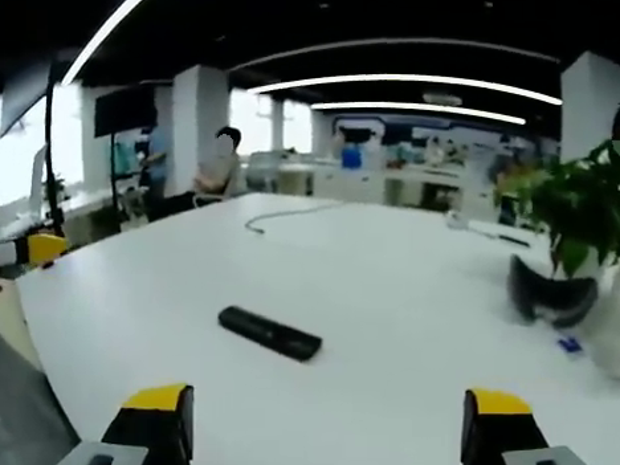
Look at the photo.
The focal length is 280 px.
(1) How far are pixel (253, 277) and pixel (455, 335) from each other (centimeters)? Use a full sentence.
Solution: The distance from pixel (253, 277) to pixel (455, 335) is 36 cm.
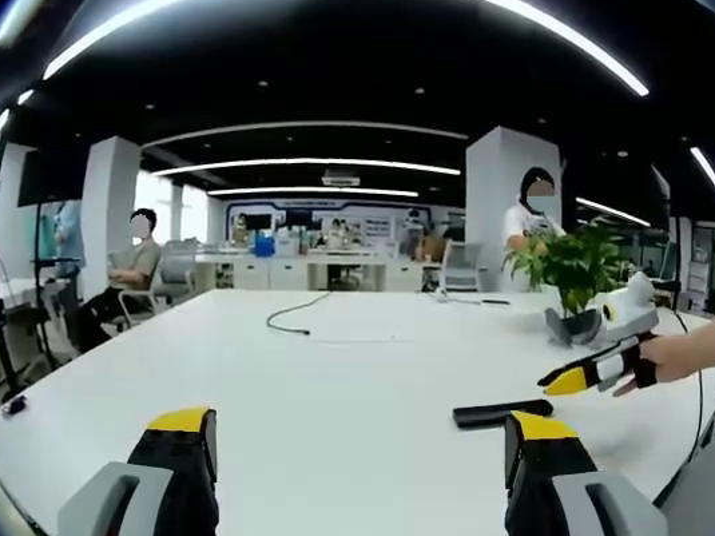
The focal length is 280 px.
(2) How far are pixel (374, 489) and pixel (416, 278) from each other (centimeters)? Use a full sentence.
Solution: The distance from pixel (374, 489) to pixel (416, 278) is 269 cm.
